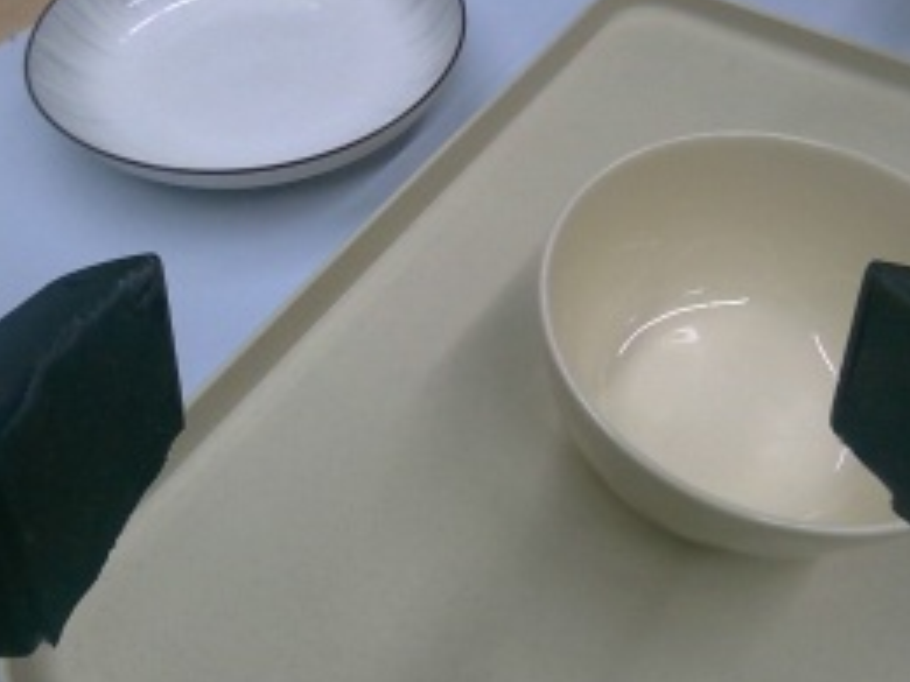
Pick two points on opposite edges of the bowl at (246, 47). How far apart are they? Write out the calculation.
True size: about 17.6 cm
Edges: (29, 52), (456, 52)
Size in the image = 456 - 29 = 427 px
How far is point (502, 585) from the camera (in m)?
0.212
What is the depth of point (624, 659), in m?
0.201
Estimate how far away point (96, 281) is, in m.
0.079
